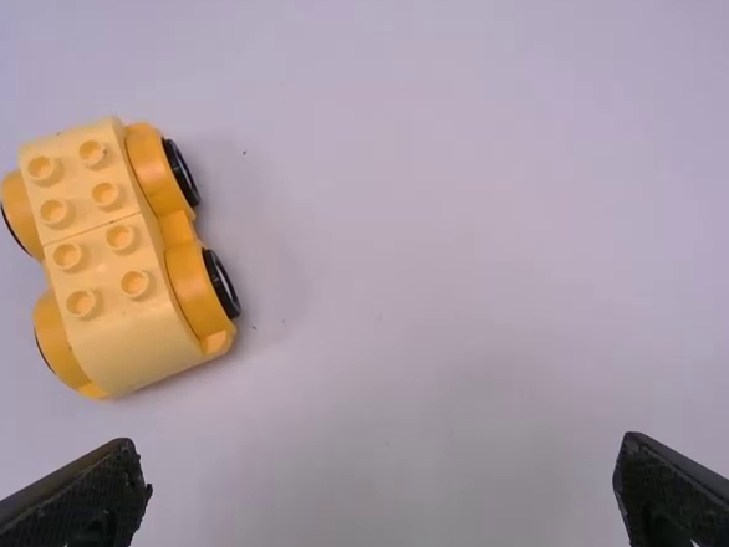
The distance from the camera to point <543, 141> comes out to 21.4 centimeters.
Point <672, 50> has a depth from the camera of 23.4 centimeters.
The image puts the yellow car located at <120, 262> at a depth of 15.0 centimeters.
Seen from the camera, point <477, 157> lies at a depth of 21.0 centimeters.
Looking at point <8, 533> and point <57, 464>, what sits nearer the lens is point <8, 533>.
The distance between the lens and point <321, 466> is 17.0 centimeters.
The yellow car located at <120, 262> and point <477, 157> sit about 14.5 centimeters from each other.
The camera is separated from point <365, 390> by 17.9 centimeters.
